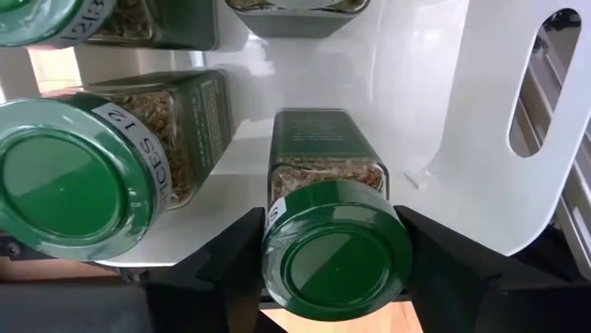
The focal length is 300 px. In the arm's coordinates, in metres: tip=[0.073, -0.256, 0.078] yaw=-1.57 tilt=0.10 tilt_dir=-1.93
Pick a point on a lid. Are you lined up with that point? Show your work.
Lid: pixel (337, 257)
Spot straight below the gripper: (325, 221)
Gap right in the image ≈ -0.003 m
Gap up in the image ≈ 0.008 m, ignoring height (the point only appears below the landing spot because of the viewpoint)
Image right, in the arm's axes = (cos(yaw), sin(yaw)) = (cos(-1.57), sin(-1.57)) = (0.001, -1.000)
Image up, in the arm's axes = (-sin(yaw), cos(yaw)) = (1.000, 0.001)
Move = gap right × image right + gap up × image up = -0.003 × (0.001, -1.000) + 0.008 × (1.000, 0.001) = (0.008, 0.003) m
Goal = tip + move = (0.073, -0.256) + (0.008, 0.003) = (0.081, -0.253) m
Distance to move = √(0.008² + 0.003²) = 0.009 m
Lined up (within 0.02 m)? 0.009 < 0.02, so yes
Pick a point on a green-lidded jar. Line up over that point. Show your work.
Green-lidded jar: pixel (114, 147)
Spot straight below the gripper: (325, 221)
Gap right in the image ≈ -0.057 m
Gap up in the image ≈ 0.036 m
Image right, in the arm's axes = (cos(yaw), sin(yaw)) = (cos(-1.57), sin(-1.57)) = (0.001, -1.000)
Image up, in the arm's axes = (-sin(yaw), cos(yaw)) = (1.000, 0.001)
Move = gap right × image right + gap up × image up = -0.057 × (0.001, -1.000) + 0.036 × (1.000, 0.001) = (0.036, 0.057) m
Goal = tip + move = (0.073, -0.256) + (0.036, 0.057) = (0.109, -0.199) m
Distance to move = √(0.036² + 0.057²) = 0.067 m
Lined up before the move (within 0.02 m)? 0.067 ≥ 0.02, so no
